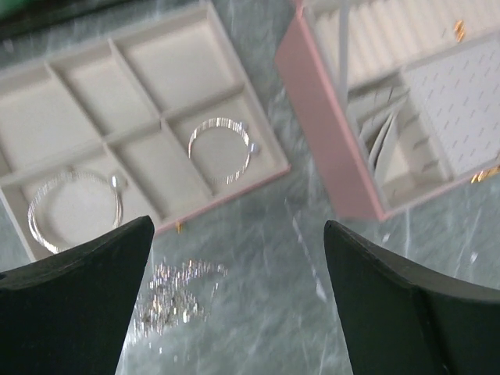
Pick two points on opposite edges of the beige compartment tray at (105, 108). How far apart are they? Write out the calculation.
Real span ~ 16.7 cm
Opposite edges: (96, 42), (162, 229)
Apparent span = sqrt((162 - 96)**2 + (229 - 42)**2) = 198 px
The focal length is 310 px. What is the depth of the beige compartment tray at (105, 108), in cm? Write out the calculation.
Depth = focal length * real span / apparent span = 310 * 16.7 / 198 = 26.1 cm
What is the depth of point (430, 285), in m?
0.071
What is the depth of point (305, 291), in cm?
29.6
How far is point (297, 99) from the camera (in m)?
0.286
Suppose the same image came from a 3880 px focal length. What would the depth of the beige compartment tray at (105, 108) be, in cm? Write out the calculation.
Depth = focal length * real span / apparent span = 3880 * 16.7 / 198 = 327.3 cm
